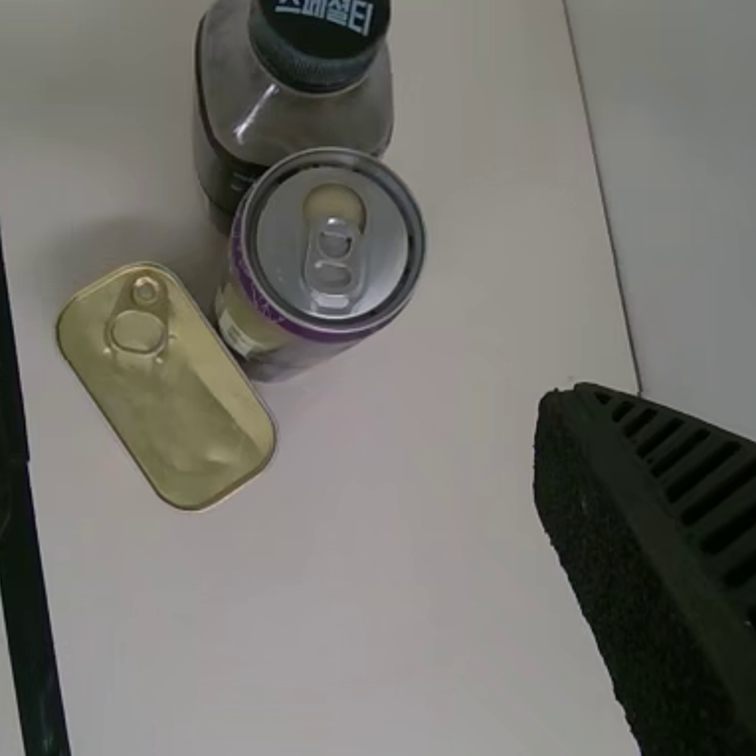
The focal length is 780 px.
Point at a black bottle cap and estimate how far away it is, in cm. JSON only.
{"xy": [321, 14], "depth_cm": 21.6}
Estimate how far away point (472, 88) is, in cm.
40.7
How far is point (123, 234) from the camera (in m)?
0.36
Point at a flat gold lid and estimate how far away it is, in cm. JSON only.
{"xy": [171, 410], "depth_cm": 31.0}
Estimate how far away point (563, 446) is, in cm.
10.4
